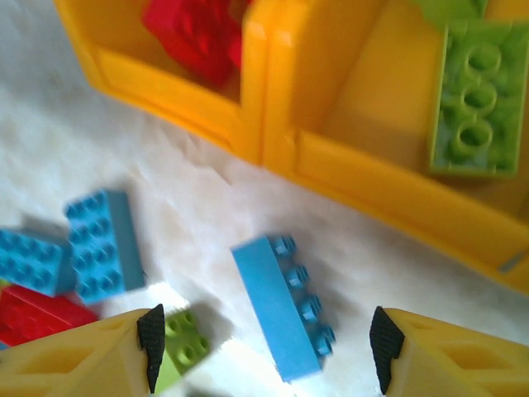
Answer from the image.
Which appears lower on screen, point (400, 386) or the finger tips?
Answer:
point (400, 386)
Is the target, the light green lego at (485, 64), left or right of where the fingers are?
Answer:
right
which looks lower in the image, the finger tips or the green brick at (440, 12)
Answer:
the finger tips
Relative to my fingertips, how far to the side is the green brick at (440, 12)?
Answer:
7.9 cm to the right
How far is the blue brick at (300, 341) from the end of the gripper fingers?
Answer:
5.5 cm
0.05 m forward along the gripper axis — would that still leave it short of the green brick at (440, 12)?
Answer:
yes
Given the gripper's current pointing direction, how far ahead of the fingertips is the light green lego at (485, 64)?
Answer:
8.0 cm
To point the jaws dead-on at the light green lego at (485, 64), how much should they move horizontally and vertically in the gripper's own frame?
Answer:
9.4 cm to the right, 6.6 cm up
